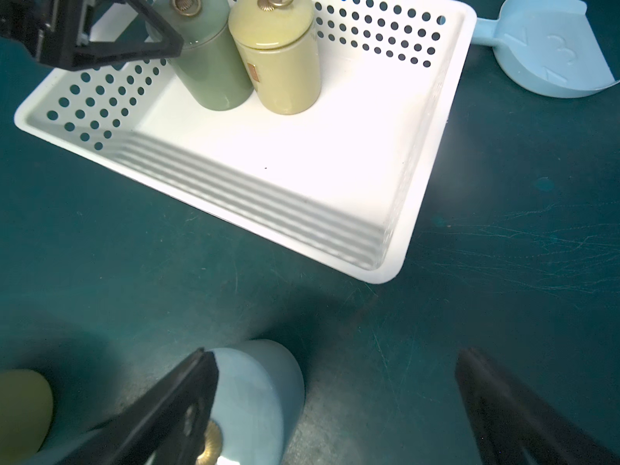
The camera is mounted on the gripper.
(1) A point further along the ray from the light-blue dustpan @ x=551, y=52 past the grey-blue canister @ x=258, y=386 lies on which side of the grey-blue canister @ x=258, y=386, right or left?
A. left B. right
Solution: A.
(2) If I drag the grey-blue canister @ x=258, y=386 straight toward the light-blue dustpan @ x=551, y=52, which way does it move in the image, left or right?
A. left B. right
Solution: B.
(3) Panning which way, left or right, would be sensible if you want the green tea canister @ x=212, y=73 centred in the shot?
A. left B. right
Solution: A.
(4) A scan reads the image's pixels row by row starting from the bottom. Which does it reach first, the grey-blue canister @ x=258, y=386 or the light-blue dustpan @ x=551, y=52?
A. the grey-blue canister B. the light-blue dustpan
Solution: A.
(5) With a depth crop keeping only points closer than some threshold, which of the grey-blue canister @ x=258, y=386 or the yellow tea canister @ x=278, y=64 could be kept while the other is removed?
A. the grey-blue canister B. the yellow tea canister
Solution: A.
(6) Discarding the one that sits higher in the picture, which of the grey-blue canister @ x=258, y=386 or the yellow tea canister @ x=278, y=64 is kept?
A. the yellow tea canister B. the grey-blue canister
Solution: B.
